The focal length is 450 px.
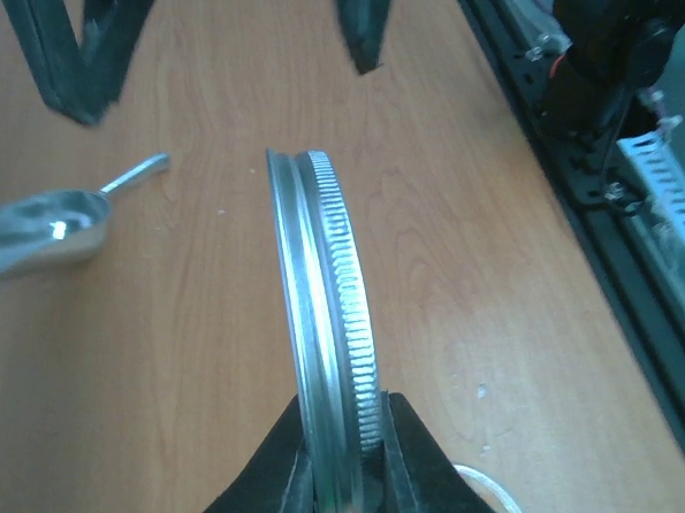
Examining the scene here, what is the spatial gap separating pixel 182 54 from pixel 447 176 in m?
0.290

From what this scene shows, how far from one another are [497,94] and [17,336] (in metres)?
0.450

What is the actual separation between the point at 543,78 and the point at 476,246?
0.218 metres

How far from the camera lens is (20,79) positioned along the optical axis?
418 millimetres

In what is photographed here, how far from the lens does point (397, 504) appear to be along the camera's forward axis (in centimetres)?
5.5

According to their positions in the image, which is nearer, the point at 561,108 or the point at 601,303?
the point at 601,303

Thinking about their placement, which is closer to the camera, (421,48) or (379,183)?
(379,183)

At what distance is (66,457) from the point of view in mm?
261

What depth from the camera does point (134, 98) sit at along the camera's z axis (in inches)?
16.30

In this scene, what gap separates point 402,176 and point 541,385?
0.640ft

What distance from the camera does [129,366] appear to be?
0.290 meters

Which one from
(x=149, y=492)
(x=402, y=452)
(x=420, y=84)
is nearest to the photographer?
(x=402, y=452)

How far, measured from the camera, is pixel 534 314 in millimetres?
324

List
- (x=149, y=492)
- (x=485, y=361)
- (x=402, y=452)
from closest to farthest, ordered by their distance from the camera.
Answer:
(x=402, y=452), (x=149, y=492), (x=485, y=361)

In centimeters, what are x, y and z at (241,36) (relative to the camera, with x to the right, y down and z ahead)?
(-10.5, -22.9, 46.9)

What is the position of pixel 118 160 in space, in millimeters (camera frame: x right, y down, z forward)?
(-187, -80, 375)

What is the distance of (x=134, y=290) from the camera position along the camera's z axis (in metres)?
0.317

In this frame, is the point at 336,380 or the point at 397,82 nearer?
the point at 336,380

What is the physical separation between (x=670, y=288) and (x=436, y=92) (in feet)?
0.866

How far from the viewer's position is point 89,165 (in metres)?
0.372

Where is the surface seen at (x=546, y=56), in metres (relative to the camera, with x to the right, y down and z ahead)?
(0.213, -0.209, 0.466)

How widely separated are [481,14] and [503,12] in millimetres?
31

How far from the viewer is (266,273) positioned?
1.080 ft
